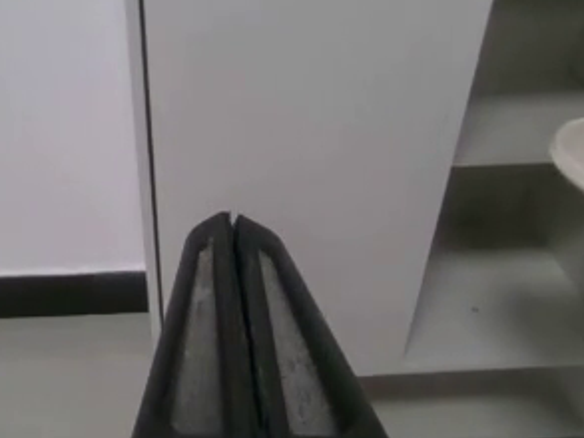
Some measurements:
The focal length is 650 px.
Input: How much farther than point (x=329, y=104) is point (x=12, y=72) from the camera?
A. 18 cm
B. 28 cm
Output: A
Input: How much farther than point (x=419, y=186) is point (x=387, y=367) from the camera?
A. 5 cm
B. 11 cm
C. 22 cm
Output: B
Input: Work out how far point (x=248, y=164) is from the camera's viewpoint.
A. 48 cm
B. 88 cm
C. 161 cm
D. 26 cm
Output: A
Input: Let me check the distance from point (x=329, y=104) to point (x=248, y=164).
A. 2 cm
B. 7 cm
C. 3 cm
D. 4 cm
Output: B
